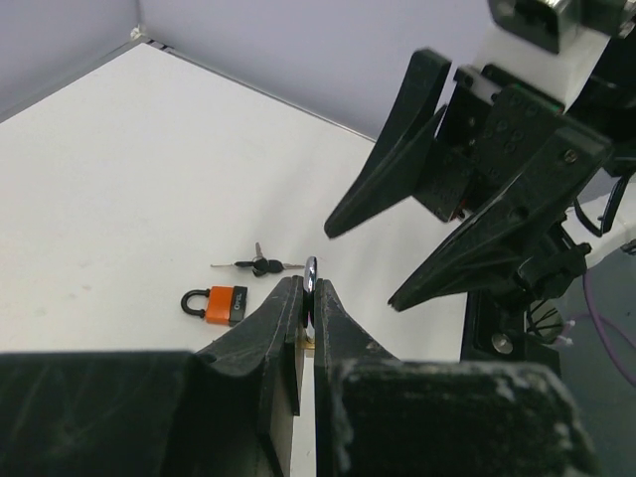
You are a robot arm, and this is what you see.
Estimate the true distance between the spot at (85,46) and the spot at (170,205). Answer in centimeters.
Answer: Estimated: 38.2cm.
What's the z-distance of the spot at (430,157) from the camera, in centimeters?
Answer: Roughly 25.0cm from the viewpoint.
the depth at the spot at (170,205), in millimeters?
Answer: Looks like 523mm.
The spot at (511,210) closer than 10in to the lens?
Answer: yes
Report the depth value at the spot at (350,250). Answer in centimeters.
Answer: I'd say 55.5cm.
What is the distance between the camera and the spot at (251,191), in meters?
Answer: Approximately 0.576m.
